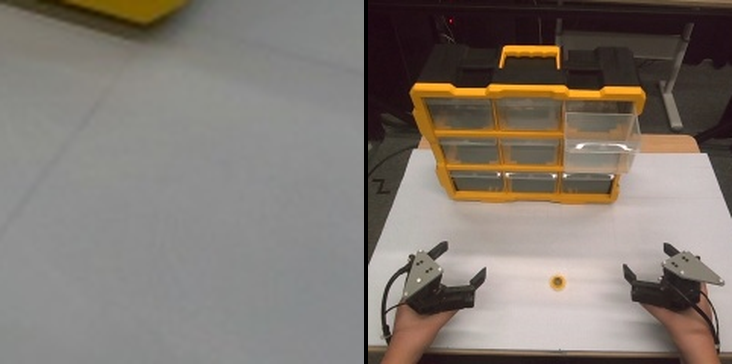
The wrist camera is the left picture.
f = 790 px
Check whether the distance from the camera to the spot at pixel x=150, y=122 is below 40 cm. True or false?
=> True.
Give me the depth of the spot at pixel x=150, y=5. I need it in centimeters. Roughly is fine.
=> 25
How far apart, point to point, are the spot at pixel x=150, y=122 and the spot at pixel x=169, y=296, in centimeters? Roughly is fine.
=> 7
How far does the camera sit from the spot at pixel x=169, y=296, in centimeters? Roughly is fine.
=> 18
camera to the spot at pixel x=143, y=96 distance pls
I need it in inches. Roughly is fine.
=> 9
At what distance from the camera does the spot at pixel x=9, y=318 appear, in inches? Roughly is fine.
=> 6
